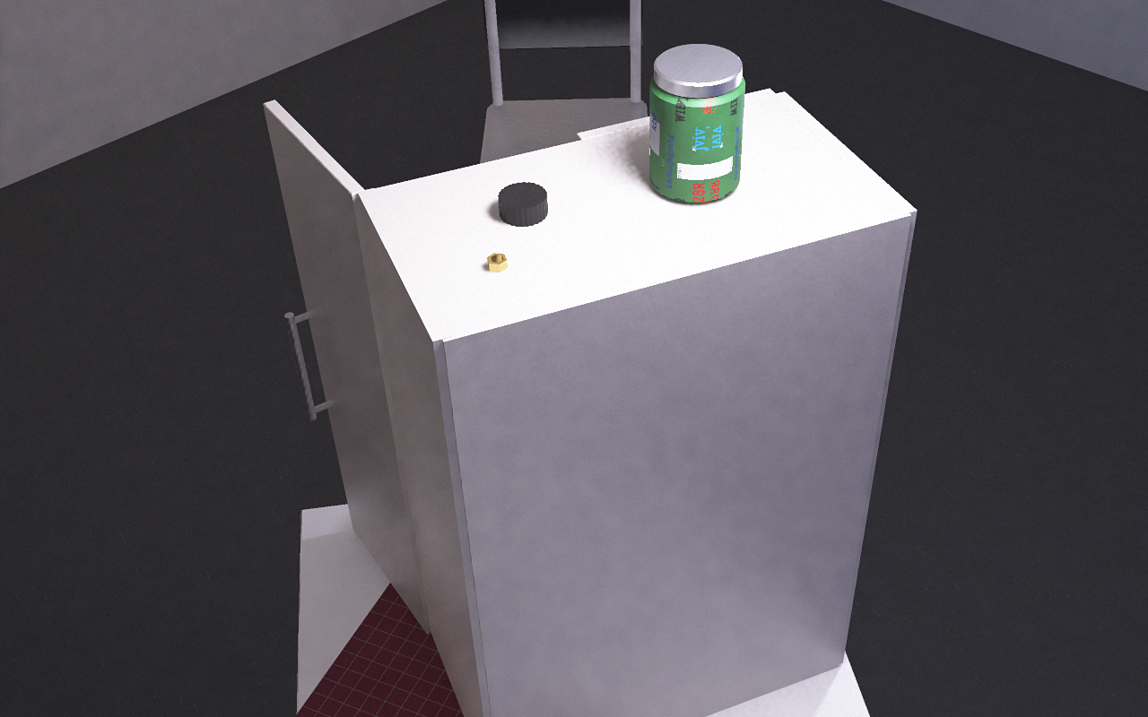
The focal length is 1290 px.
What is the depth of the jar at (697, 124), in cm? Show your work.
Real size ≈ 14.1 cm
Edges: (697, 44), (697, 203)
Size in the image = 203 - 44 = 159 px
Depth = focal length × real size / size in the image = 1290 × 14.1 / 159 = 114.4 cm
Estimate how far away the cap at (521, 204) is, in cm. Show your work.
Real size ≈ 4.3 cm
Edges: (499, 204), (547, 204)
Size in the image = 547 - 499 = 48 px
Depth = focal length × real size / size in the image = 1290 × 4.3 / 48 = 115.6 cm
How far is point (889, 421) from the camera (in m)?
3.195
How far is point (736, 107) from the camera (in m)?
1.122
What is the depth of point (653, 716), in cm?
148.4
